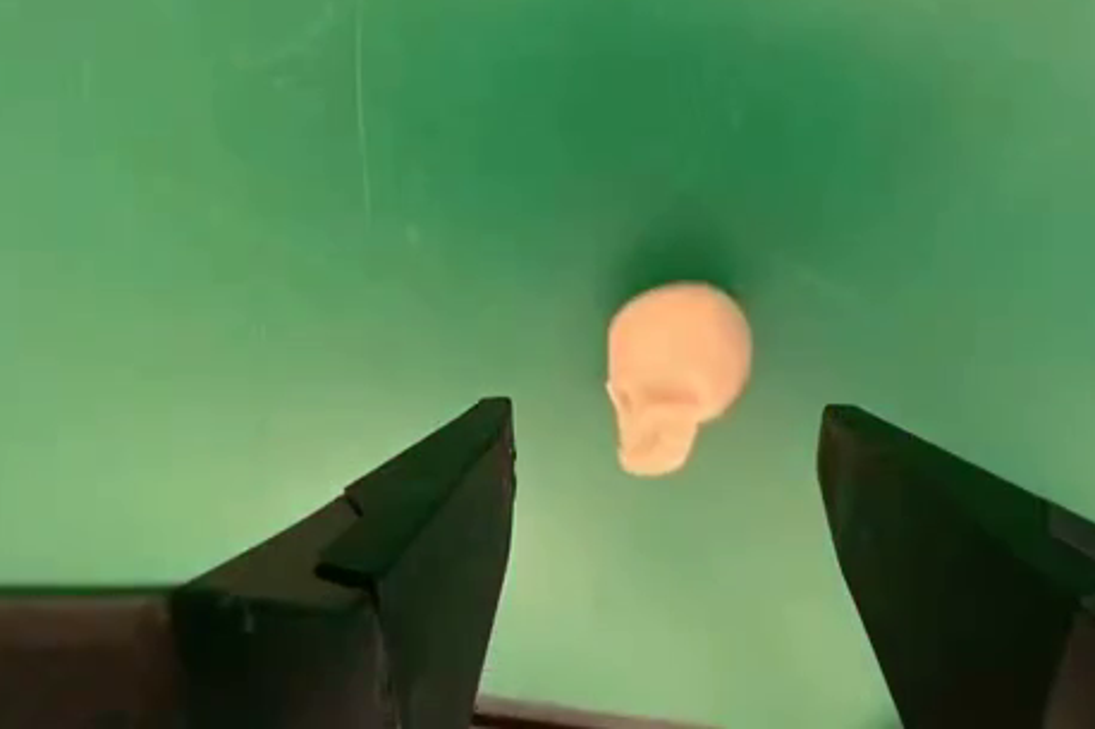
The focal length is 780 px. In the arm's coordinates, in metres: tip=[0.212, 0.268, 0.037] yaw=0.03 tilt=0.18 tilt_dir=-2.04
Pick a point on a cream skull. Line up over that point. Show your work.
Cream skull: pixel (677, 374)
Spot straight below the gripper: (678, 396)
Error right in the picture ≈ -0.001 m
Error up in the picture ≈ 0.003 m
Picture right, in the arm's axes = (cos(yaw), sin(yaw)) = (cos(0.03), sin(0.03)) = (1.000, 0.030)
Picture up, in the arm's axes = (-sin(yaw), cos(yaw)) = (-0.030, 1.000)
Move = error right × picture right + error up × picture up = -0.001 × (1.000, 0.030) + 0.003 × (-0.030, 1.000) = (-0.001, 0.003) m
New position = tip + move = (0.212, 0.268) + (-0.001, 0.003) = (0.211, 0.271) m
Length of the move = √((-0.001)² + 0.003²) = 0.003 m
Lined up before the move (within 0.02 m)? 0.003 < 0.02, so yes
